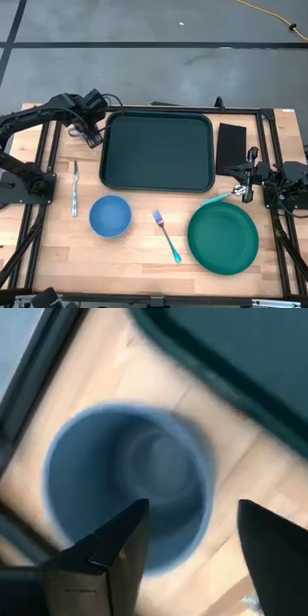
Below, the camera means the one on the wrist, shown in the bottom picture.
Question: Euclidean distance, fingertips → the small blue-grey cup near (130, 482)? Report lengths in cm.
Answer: 12.1

